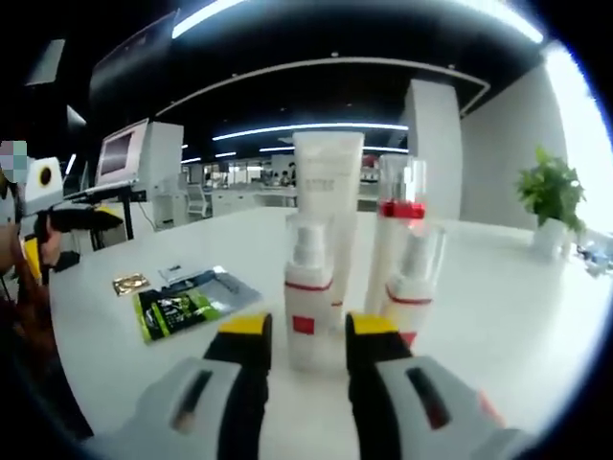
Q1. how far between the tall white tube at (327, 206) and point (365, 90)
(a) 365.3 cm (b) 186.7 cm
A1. (a) 365.3 cm

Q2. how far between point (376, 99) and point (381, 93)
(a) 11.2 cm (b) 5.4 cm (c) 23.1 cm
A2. (c) 23.1 cm

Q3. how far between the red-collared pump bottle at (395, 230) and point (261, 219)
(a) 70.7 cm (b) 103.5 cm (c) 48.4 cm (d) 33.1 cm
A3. (a) 70.7 cm

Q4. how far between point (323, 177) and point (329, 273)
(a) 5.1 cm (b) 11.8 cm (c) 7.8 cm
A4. (c) 7.8 cm

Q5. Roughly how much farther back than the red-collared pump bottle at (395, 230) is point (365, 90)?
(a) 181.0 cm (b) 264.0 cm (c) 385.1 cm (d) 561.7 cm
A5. (b) 264.0 cm

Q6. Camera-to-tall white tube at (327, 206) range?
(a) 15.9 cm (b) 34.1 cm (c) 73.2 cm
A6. (a) 15.9 cm

